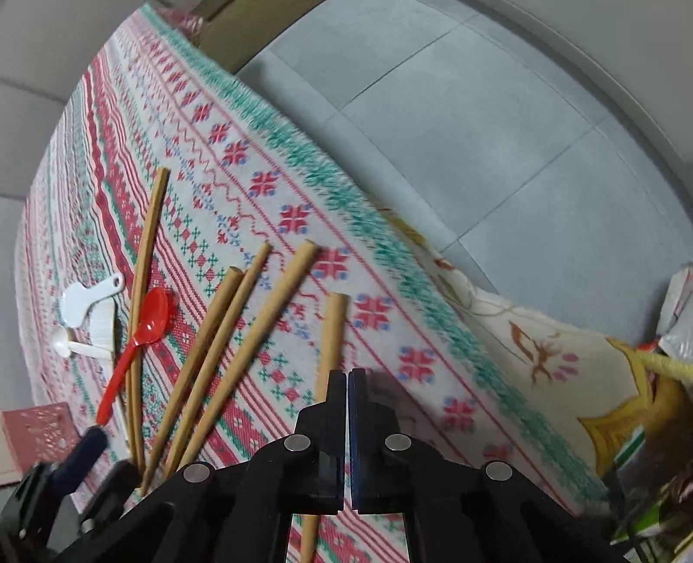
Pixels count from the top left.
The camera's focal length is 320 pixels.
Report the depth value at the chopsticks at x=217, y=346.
Estimated at 16.0 cm.
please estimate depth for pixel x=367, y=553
Looks like 13.1 cm.
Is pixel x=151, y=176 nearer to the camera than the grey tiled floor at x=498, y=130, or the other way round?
It looks like pixel x=151, y=176 is nearer.
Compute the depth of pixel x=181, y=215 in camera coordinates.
Looks like 17.4 cm.
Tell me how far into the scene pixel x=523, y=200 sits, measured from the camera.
About 38.1 cm.
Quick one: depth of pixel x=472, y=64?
39.9 cm.
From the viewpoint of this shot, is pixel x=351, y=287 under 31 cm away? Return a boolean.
true
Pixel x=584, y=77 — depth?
Estimated at 31.1 cm.
